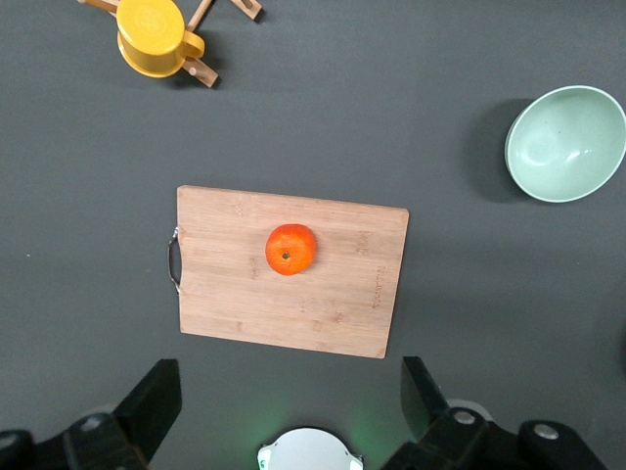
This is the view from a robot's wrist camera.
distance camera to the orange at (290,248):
49.6 cm.
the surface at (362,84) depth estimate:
49.6 cm.
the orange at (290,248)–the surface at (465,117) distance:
28.6 cm.
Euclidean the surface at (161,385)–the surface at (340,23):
48.1 cm.
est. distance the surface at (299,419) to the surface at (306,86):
53.6 cm.
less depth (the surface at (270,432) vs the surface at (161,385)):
The surface at (161,385).
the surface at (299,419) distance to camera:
65.3 cm.
